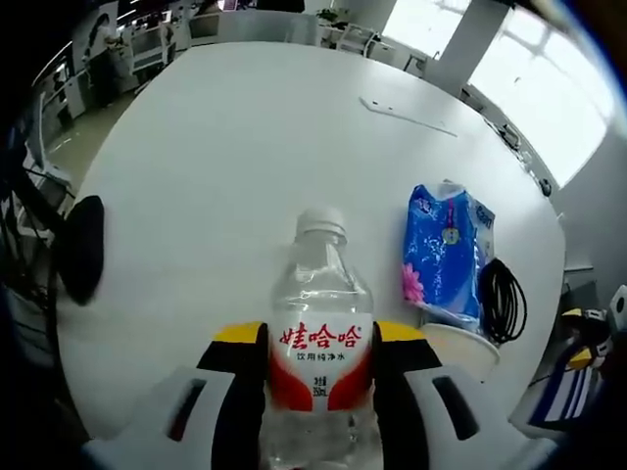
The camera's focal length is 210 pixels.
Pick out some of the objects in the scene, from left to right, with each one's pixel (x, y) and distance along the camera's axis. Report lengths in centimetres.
1. blue tissue pack: [448, 241], 16.5 cm
2. white paper cup: [454, 346], 9.0 cm

